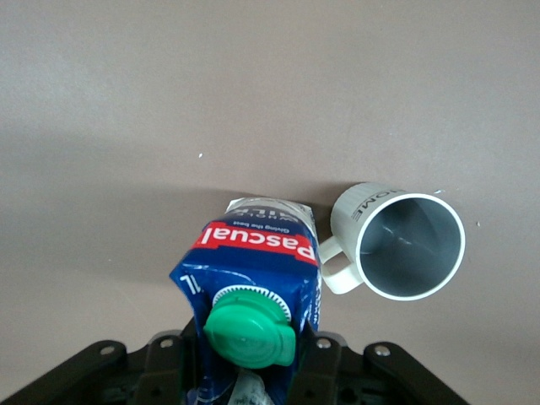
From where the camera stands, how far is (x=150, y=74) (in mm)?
292

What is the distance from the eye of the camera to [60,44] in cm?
28.4

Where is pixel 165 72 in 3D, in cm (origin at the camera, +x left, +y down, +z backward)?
(9.6, -12.0, -29.3)

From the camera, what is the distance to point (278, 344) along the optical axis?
0.390 ft

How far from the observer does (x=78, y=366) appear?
101 mm

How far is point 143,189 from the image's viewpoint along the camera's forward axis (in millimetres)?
310

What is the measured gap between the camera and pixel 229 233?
14.4 centimetres

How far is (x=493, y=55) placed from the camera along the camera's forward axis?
306 mm

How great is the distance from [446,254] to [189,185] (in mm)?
230

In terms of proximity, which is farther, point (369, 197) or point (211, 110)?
point (211, 110)

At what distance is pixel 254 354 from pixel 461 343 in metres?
0.337

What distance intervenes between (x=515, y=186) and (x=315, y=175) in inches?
8.18

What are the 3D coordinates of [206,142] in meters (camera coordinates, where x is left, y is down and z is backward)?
(0.062, -0.060, -0.306)

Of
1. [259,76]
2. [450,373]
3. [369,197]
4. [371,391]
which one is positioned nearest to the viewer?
[371,391]

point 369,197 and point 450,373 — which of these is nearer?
point 369,197

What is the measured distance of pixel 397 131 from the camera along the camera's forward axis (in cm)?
31.4

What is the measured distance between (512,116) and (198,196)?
0.316 m

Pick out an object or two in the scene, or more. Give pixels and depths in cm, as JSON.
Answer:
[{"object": "table", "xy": [253, 84], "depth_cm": 29.9}, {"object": "green cap", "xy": [251, 327], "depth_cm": 11.8}, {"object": "cup", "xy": [401, 241], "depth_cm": 31.1}, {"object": "milk", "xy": [251, 288], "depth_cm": 12.3}]
